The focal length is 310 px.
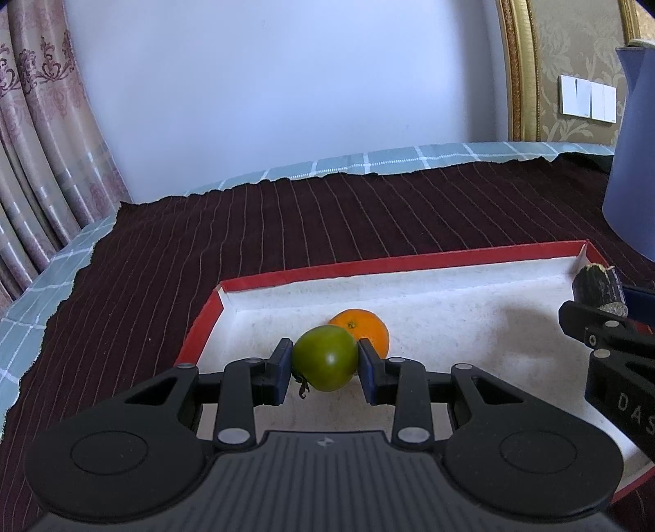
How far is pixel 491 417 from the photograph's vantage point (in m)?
0.062

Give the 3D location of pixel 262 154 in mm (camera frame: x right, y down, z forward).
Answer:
(-171, -323, 786)

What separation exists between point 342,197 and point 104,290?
34.7cm

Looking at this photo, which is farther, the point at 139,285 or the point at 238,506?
the point at 139,285

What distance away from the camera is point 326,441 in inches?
2.35

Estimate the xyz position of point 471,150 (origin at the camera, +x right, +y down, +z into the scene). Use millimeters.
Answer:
(248, -205, 445)

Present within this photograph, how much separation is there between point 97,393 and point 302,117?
2.355 ft

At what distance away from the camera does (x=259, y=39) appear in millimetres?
572

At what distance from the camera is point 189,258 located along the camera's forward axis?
1.141ft

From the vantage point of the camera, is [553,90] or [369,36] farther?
[369,36]

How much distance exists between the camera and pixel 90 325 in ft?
0.950

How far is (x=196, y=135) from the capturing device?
0.770 metres

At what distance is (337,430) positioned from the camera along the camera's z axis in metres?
0.163

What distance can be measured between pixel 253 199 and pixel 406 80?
1.551ft

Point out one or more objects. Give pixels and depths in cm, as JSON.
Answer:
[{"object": "green tomato", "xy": [326, 358], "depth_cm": 12.8}, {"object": "red-rimmed tray", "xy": [197, 323], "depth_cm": 20.7}, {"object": "orange", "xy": [362, 327], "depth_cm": 17.9}]

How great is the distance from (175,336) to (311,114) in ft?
2.096

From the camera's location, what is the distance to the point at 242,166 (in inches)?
32.23

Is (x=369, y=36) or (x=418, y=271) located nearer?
(x=418, y=271)
